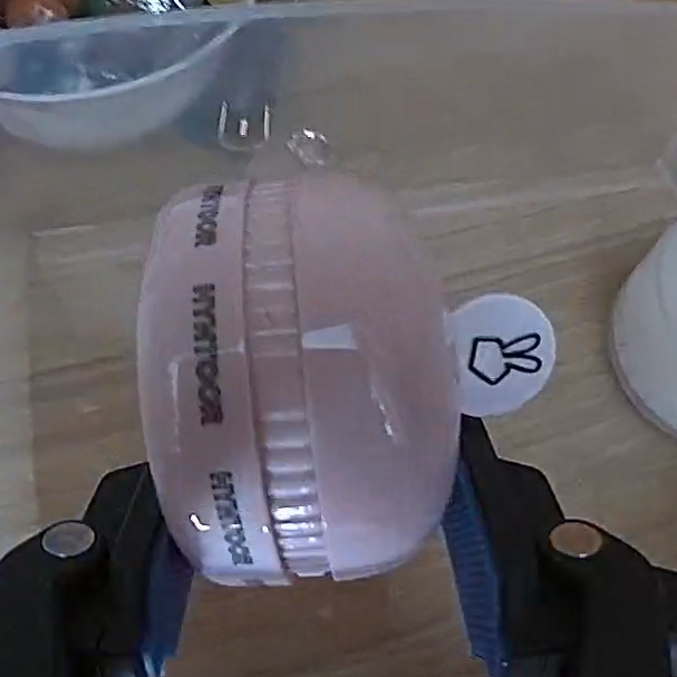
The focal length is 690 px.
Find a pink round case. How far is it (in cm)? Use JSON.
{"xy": [299, 375], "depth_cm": 7.3}
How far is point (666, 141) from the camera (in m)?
0.240
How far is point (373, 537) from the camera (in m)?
0.075
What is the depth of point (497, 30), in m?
0.178
